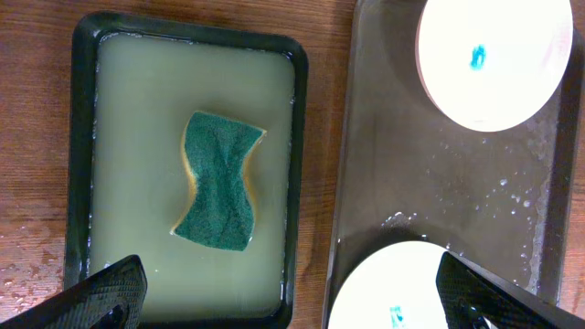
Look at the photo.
Input: If the end effector should aim straight at the dark tray at column 101, row 24, what in-plane move is needed? Reply in plain English.
Output: Centering the claw on the dark tray at column 101, row 24 means moving it 15.6 cm to the left and 7.0 cm up.
Input: What lateral offset do the fingertips have to make up to be aligned with the sponge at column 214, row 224? Reply in plain English.
Output: In the left-right direction, the sponge is displaced from the claw by 7.2 cm to the left.
Input: Determine the axial distance between the fingertips and the sponge. Reply in plain English.
Output: The fingertips would draw even with the sponge after a forward move of 14.4 cm.
Input: I want to know how far the dark tray at column 101, row 24 is from the camera. Reply in plain English.
Output: In this image, the depth of the dark tray at column 101, row 24 is roughly 23.6 cm.
